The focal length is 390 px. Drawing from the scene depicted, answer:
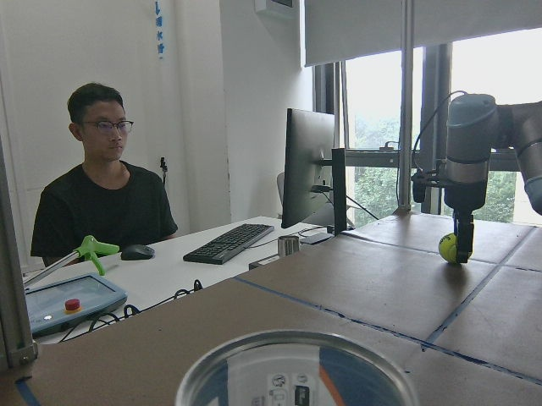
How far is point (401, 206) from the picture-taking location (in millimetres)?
1361

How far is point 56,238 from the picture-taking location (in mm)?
1336

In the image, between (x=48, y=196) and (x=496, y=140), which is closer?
(x=496, y=140)

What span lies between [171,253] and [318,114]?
667mm

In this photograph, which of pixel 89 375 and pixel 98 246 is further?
pixel 98 246

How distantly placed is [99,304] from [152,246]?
55.2cm

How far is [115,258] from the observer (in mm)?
1306

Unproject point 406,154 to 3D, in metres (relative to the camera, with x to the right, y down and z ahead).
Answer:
(0.450, -0.171, 1.317)

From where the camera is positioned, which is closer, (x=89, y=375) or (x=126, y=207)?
(x=89, y=375)

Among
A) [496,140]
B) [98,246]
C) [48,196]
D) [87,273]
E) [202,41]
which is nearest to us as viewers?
[496,140]

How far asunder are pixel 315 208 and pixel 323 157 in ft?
0.57

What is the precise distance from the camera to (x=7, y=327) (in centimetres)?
49.5

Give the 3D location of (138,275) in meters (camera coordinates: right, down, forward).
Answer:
(-0.380, 0.201, 1.128)

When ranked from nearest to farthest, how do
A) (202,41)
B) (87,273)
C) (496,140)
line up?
(496,140)
(87,273)
(202,41)

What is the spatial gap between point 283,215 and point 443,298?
48.5cm

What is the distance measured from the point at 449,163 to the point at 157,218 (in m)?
1.17

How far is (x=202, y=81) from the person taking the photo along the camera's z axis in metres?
2.48

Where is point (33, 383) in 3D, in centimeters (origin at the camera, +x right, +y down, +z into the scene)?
(-29.0, 21.8, 47.8)

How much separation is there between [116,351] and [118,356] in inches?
0.68

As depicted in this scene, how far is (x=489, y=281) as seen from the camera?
0.74 metres

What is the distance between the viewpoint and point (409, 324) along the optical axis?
0.59m

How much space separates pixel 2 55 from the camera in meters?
2.10

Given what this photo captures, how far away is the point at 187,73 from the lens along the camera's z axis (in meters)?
2.55
